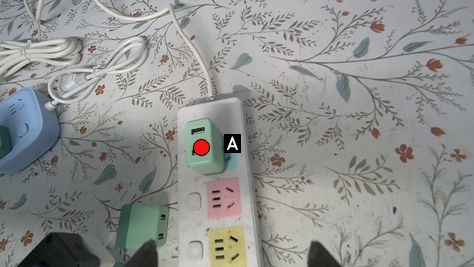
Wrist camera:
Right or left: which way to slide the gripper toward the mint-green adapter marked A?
left

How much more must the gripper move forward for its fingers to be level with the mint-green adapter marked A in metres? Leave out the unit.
0.106

